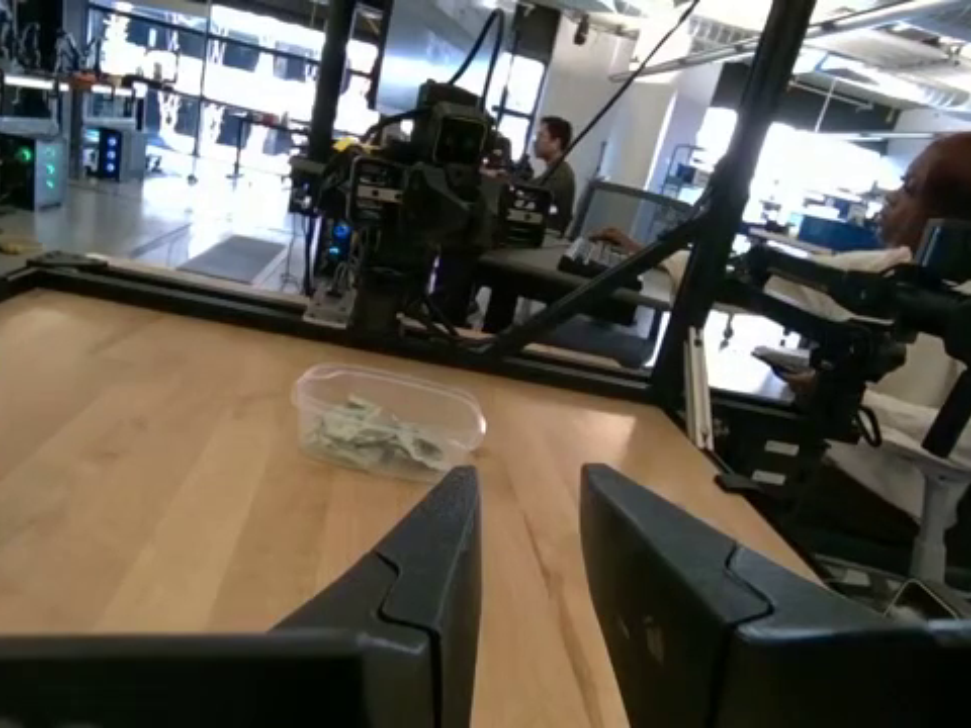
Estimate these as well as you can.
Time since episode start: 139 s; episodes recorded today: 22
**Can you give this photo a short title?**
Robot Workstation in a Bright Lab

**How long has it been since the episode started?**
It has been 139 s since the episode started.

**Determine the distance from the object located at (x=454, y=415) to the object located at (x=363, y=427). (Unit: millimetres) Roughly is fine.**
About 91 mm.

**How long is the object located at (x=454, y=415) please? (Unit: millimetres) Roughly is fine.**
About 141 mm.

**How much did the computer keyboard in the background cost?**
Can't tell from the photo.

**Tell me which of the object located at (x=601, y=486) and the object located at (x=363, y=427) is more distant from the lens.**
The object located at (x=363, y=427).

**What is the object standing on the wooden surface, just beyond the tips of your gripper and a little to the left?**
A clear plastic container.

